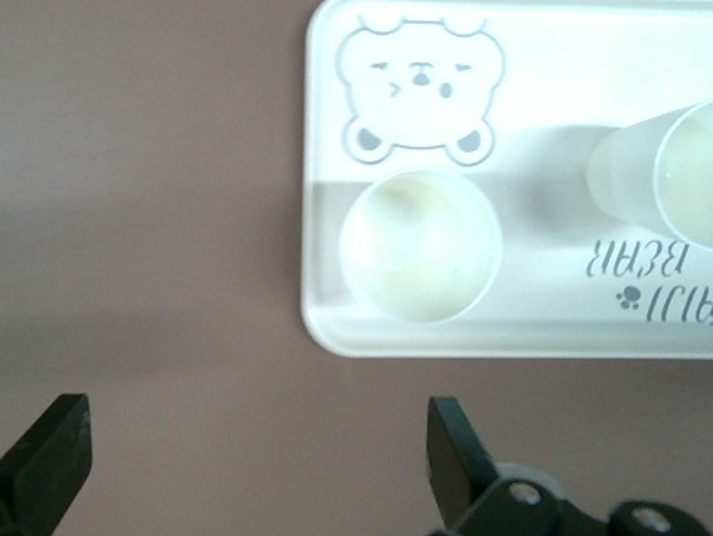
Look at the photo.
Input: If a tool sits on the right side of the cup in the camera's view and pushes it sideways, will the cup move away from the gripper?
Output: no
Input: Which direction, left or right, do you sweep the cup to get it closer to the gripper, as the camera sees it?
Output: left
